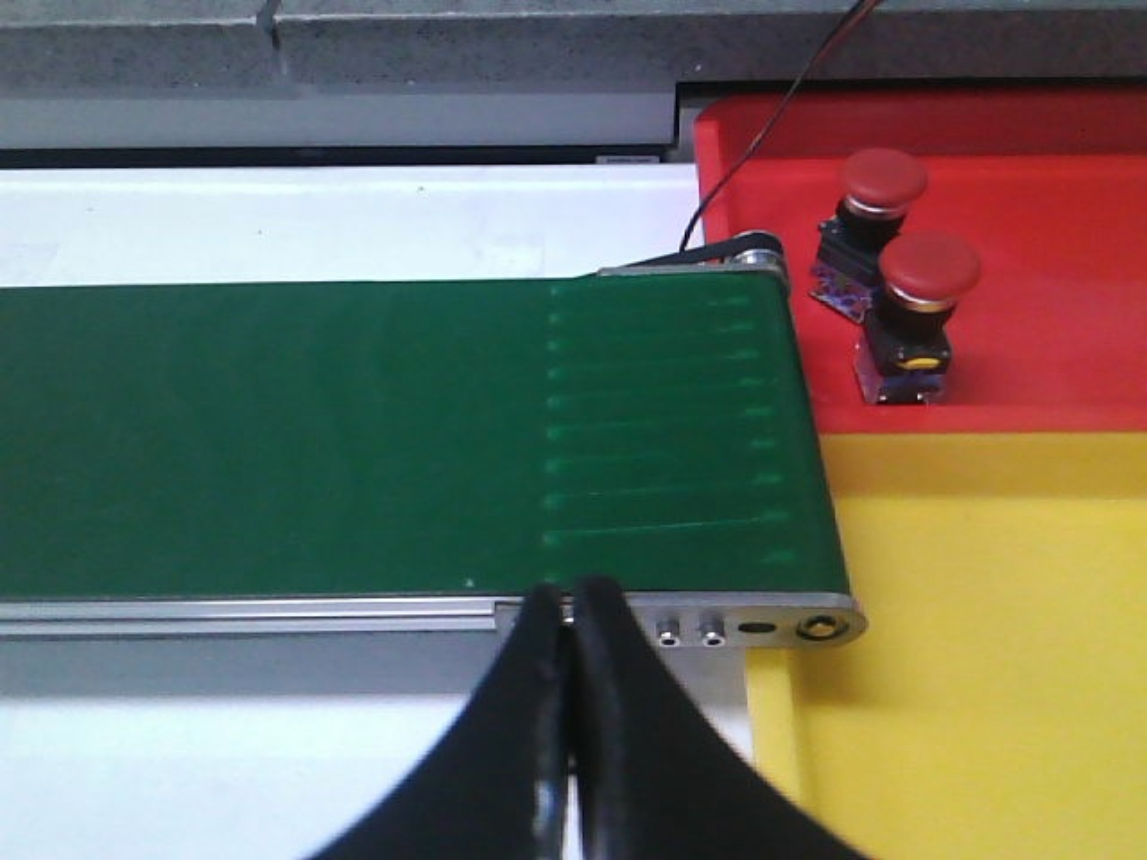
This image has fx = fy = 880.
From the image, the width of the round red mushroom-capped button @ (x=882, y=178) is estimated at 1.4 inches.
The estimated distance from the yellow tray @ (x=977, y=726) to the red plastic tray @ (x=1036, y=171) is 13.7 inches.
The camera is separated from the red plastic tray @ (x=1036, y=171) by 20.3 inches.
